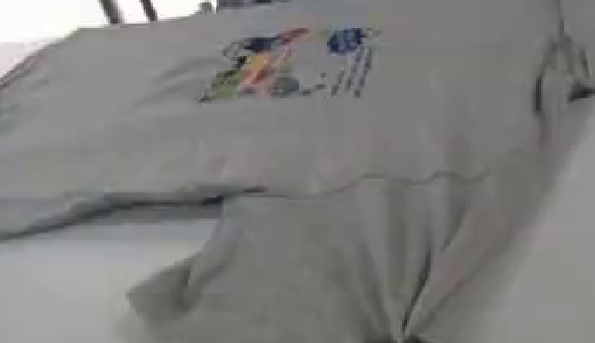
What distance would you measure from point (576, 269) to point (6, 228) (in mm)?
316

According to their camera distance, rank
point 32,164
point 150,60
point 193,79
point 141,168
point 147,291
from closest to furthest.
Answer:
point 147,291 → point 141,168 → point 32,164 → point 193,79 → point 150,60

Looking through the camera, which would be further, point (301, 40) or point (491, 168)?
point (301, 40)

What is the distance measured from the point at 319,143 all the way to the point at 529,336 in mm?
186

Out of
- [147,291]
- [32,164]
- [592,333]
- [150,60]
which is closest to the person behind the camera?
[592,333]

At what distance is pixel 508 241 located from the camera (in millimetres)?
244

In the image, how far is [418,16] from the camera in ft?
1.57

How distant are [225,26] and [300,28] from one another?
90 millimetres

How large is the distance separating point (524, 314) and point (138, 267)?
7.59 inches

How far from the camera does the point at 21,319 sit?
0.30 m

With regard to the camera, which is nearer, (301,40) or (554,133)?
(554,133)

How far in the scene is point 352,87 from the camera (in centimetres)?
40.3

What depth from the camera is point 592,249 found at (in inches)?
8.88

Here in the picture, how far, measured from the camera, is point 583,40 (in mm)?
372

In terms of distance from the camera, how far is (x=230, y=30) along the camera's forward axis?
22.22 inches

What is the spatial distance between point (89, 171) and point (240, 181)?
4.64 inches

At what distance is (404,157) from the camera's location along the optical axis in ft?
1.03

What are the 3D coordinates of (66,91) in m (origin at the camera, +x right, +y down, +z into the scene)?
(-0.194, -0.066, 0.540)

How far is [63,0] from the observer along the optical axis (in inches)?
99.44

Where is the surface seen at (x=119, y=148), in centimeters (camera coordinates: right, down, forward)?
(-11.8, -1.4, 41.6)

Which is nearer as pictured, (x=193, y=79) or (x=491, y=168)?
(x=491, y=168)

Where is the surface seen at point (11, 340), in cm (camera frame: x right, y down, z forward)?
(-13.2, 8.0, 28.5)

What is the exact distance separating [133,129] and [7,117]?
14.6 cm
